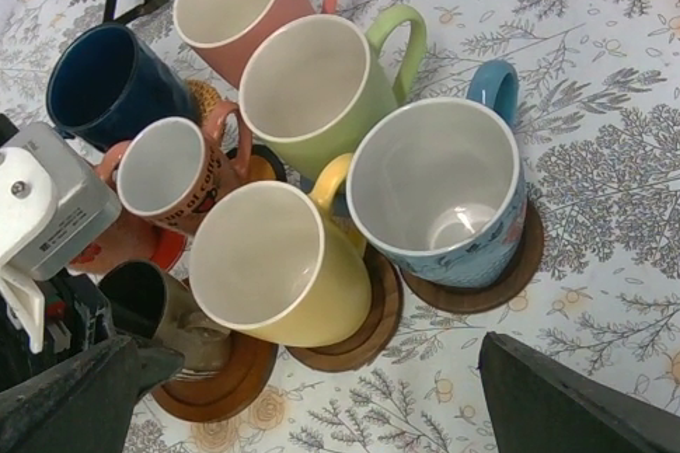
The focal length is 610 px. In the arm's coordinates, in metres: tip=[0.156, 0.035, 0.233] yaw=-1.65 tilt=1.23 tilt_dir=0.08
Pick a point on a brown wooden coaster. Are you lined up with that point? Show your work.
Brown wooden coaster: pixel (464, 302)
Where the gripper would land if lowered straight down: (483, 420)
Error right in the picture ≈ -0.003 m
Error up in the picture ≈ 0.069 m
Picture right, in the arm's axes = (cos(yaw), sin(yaw)) = (cos(-1.65), sin(-1.65)) = (-0.079, -0.997)
Picture up, in the arm's axes = (-sin(yaw), cos(yaw)) = (0.997, -0.079)
Move = error right × picture right + error up × picture up = -0.003 × (-0.079, -0.997) + 0.069 × (0.997, -0.079) = (0.069, -0.002) m
New position = tip + move = (0.156, 0.035) + (0.069, -0.002) = (0.225, 0.033) m
Length of the move = √(0.069² + (-0.002)²) = 0.069 m
Lined up (within 0.02 m)? 0.069 ≥ 0.02, so no
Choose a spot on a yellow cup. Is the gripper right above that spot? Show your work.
Yellow cup: pixel (278, 274)
Where the gripper would land if lowered straight down: (483, 420)
Error right in the picture ≈ -0.113 m
Error up in the picture ≈ 0.093 m
Picture right, in the arm's axes = (cos(yaw), sin(yaw)) = (cos(-1.65), sin(-1.65)) = (-0.079, -0.997)
Picture up, in the arm's axes = (-sin(yaw), cos(yaw)) = (0.997, -0.079)
Move = error right × picture right + error up × picture up = -0.113 × (-0.079, -0.997) + 0.093 × (0.997, -0.079) = (0.102, 0.105) m
New position = tip + move = (0.156, 0.035) + (0.102, 0.105) = (0.258, 0.140) m
Length of the move = √(0.102² + 0.105²) = 0.146 m
Lined up (within 0.02 m)? 0.146 ≥ 0.02, so no
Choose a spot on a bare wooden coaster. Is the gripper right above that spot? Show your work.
Bare wooden coaster: pixel (208, 400)
Where the gripper would land if lowered straight down: (483, 420)
Error right in the picture ≈ -0.181 m
Error up in the picture ≈ 0.020 m
Picture right, in the arm's axes = (cos(yaw), sin(yaw)) = (cos(-1.65), sin(-1.65)) = (-0.079, -0.997)
Picture up, in the arm's axes = (-sin(yaw), cos(yaw)) = (0.997, -0.079)
Move = error right × picture right + error up × picture up = -0.181 × (-0.079, -0.997) + 0.020 × (0.997, -0.079) = (0.034, 0.179) m
New position = tip + move = (0.156, 0.035) + (0.034, 0.179) = (0.190, 0.214) m
Length of the move = √(0.034² + 0.179²) = 0.182 m
Lined up (within 0.02 m)? 0.182 ≥ 0.02, so no
